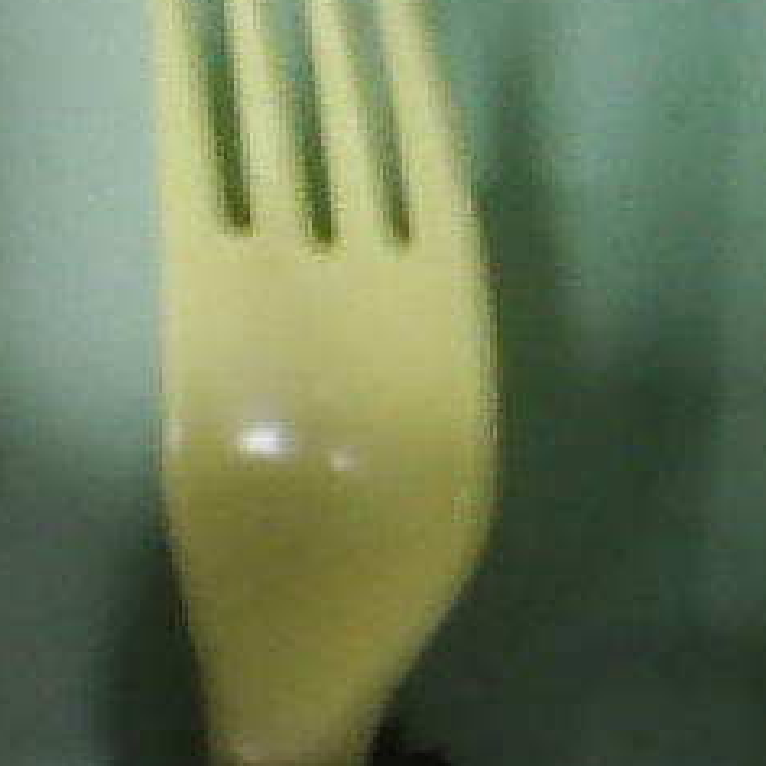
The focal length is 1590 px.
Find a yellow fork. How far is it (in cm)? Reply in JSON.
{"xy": [326, 352], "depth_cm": 10.9}
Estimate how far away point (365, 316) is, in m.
0.108
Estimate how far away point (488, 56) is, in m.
0.110
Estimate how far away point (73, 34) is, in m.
0.112
